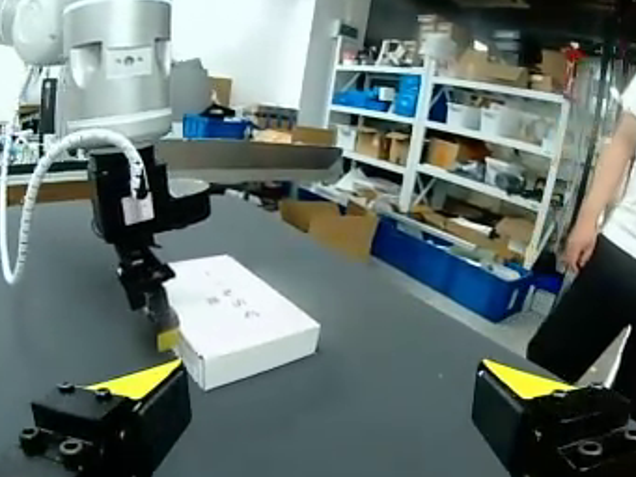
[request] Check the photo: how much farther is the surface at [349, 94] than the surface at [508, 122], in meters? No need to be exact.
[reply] 1.3 m
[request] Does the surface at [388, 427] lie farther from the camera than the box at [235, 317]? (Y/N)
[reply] N
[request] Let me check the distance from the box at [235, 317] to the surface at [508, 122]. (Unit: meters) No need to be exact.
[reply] 2.6 m
